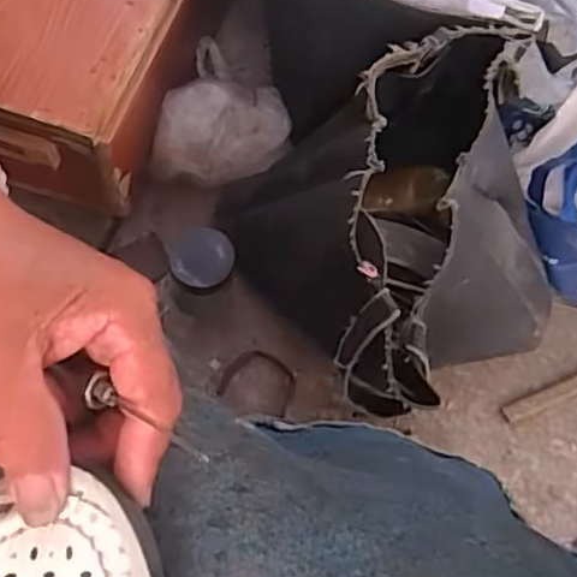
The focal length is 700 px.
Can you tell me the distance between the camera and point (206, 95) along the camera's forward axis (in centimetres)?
72.8

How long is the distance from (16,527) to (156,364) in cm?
6.9

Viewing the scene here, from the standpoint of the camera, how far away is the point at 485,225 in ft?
1.93

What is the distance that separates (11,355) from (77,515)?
5.6cm

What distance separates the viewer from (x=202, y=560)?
269 mm

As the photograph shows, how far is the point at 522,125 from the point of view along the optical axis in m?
0.70

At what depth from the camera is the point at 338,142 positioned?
579 millimetres

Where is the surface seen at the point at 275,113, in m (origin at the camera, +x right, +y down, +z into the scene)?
(-0.014, -0.190, 0.730)

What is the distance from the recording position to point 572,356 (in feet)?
2.51

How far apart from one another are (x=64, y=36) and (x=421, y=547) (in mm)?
531

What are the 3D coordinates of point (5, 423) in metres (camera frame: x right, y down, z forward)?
(-0.091, 0.041, 0.234)

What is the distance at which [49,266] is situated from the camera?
0.24 metres

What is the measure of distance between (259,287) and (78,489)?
47.3cm

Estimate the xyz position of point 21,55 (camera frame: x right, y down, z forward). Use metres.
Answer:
(-0.242, -0.210, 0.599)

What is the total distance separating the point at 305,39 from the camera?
0.81 metres

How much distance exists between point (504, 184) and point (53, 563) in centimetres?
47.8

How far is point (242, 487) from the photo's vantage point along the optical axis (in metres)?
0.28
